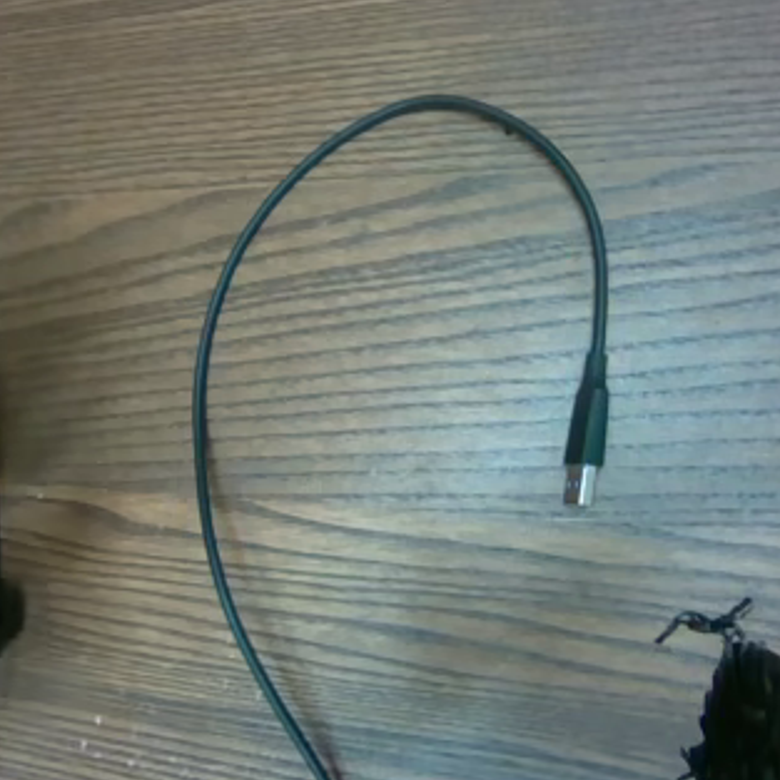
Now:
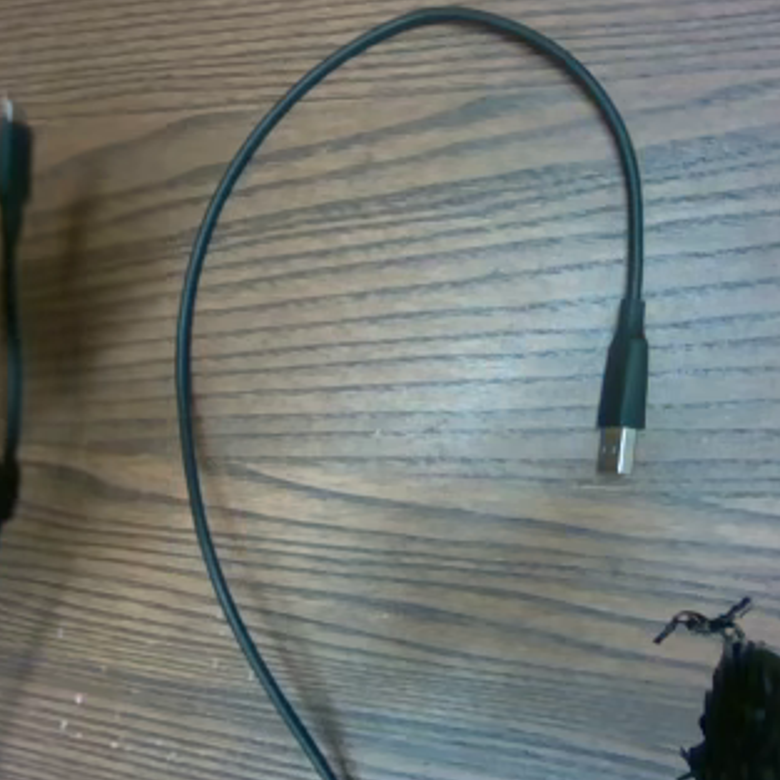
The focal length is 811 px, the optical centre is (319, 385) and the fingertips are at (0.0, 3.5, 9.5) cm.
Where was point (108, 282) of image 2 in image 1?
[129, 338]
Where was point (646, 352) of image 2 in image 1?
[607, 399]
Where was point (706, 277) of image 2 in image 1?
[658, 333]
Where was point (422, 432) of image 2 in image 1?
[413, 471]
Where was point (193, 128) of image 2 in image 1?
[209, 203]
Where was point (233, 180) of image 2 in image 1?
[241, 252]
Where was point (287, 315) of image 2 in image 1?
[292, 367]
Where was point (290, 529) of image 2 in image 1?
[294, 560]
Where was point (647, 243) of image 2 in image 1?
[610, 303]
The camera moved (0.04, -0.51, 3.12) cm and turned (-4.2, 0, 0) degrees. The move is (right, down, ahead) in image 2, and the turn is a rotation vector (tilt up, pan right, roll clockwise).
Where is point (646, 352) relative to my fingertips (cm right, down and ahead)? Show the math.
In image 1: (607, 399)
Lens distortion: small
Without the rotation = (607, 399) rotated by (4.2, 0, 0) degrees = (607, 340)
Disparity in x = 607 − 646 = -39 px
Pixels from centre = 607 − 319 = 288 px
Depth = (focal length × move right − pixels from centre × move ahead) / disparity = (811 × 0.04 − 288 × 3.12) / (-39) = (32.44 − 898.56) / (-39) = -866.12 / (-39) = 22.2 cm
Right of the camera = (x − centre x) × depth / focal length = (646 − 319) × 22.2 / 811 = 9.0 cm
Down from the camera = (y − centre y) × depth / focal length = (352 − 385) × 22.2 / 811 = -0.9 cm
Offset = (right, down, depth) − fingertips = (9.0, -0.9, 22.2) − (0.0, 3.5, 9.5) = (9.0, -4.4, 12.7) cm
Between the fingers? no
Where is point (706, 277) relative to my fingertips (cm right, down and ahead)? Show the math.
In image 1: (658, 333)
Lens distortion: small
Without the rotation = (658, 333) rotated by (4.2, 0, 0) degrees = (661, 273)
Disparity in x = 661 − 706 = -45 px
Pixels from centre = 661 − 319 = 342 px
Depth = (focal length × move right − pixels from centre × move ahead) / disparity = (811 × 0.04 − 342 × 3.12) / (-45) = (32.44 − 1067.04) / (-45) = -1034.6 / (-45) = 23.0 cm
Right of the camera = (x − centre x) × depth / focal length = (706 − 319) × 23.0 / 811 = 11.0 cm
Down from the camera = (y − centre y) × depth / focal length = (277 − 385) × 23.0 / 811 = -3.1 cm
Offset = (right, down, depth) − fingertips = (11.0, -3.1, 23.0) − (0.0, 3.5, 9.5) = (11.0, -6.6, 13.5) cm
Between the fingers? no
